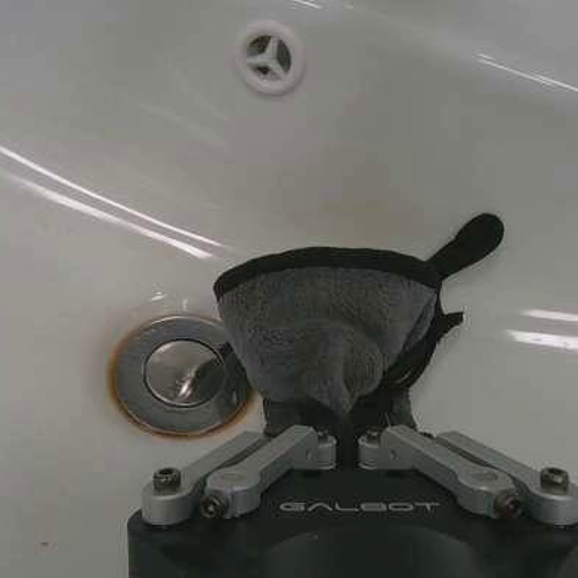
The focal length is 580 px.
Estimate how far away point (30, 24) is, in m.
0.246
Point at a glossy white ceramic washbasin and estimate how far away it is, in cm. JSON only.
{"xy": [67, 157], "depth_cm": 27.5}
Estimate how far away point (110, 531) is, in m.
0.224
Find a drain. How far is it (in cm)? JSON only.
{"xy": [178, 377], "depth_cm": 26.2}
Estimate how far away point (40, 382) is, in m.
0.253
